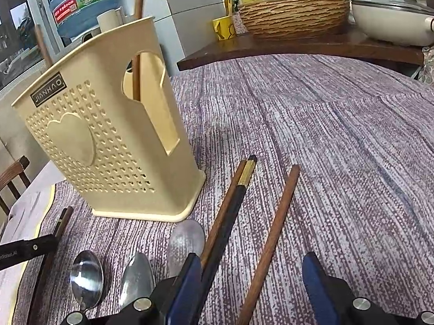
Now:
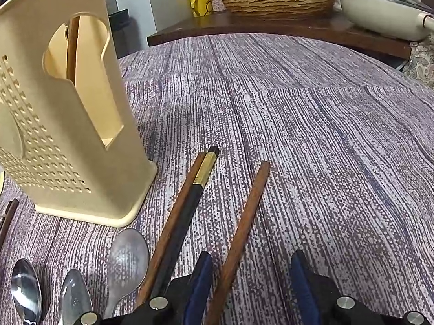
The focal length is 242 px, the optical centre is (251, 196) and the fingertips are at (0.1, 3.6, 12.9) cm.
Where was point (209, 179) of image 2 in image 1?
[251, 181]
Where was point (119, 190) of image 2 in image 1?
[178, 191]
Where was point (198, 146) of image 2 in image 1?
[239, 156]
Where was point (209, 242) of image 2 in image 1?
[253, 228]
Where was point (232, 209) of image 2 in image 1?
[270, 203]
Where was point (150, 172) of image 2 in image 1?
[200, 178]
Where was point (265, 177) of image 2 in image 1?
[296, 177]
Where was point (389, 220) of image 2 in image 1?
[399, 204]
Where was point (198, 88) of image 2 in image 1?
[234, 108]
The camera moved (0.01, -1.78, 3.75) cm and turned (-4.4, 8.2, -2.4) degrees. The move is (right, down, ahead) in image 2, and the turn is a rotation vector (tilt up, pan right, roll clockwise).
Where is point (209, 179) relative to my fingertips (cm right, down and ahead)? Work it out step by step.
Match in image 1: (251, 181)
Lens distortion: small
Corrected for the turn = (251, 181) rotated by (4.4, -8.2, 2.4) degrees = (217, 161)
Shift in y = 161 - 179 = -18 px
Pixels from centre = 161 - 196 = -35 px
Depth = (focal length * move down - pixels from centre * move ahead) / shift = (242 * (-1.78) - (-35) * 3.75) / (-18) = (-430.76 - (-131.25)) / (-18) = -299.51 / (-18) = 16.6 cm
Right of the camera = (x - centre x) * depth / focal length = (209 - 251) * 16.6 / 242 = -2.9 cm
Down from the camera = (y - centre y) * depth / focal length = (179 - 196) * 16.6 / 242 = -1.2 cm
From the fingertips = (right, down, depth) - fingertips = (-2.9, -1.2, 16.6) - (0.1, 3.6, 12.9) = (-3.0, -4.8, 3.7) cm
Is that point where the fingertips would close? no
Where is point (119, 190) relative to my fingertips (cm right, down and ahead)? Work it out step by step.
Match in image 1: (178, 191)
Lens distortion: noticeable, but triangulation still works here
Corrected for the turn = (178, 191) rotated by (4.4, -8.2, 2.4) degrees = (138, 167)
Shift in y = 167 - 190 = -23 px
Pixels from centre = 167 - 196 = -29 px
Depth = (focal length * move down - pixels from centre * move ahead) / shift = (242 * (-1.78) - (-29) * 3.75) / (-23) = (-430.76 - (-108.75)) / (-23) = -322.01 / (-23) = 14.0 cm
Right of the camera ≈ -8.5 cm
Down from the camera ≈ -0.4 cm
From the fingertips = (right, down, depth) - fingertips = (-8.5, -0.4, 14.0) - (0.1, 3.6, 12.9) = (-8.6, -4.0, 1.1) cm
Is that point where the fingertips would close? no
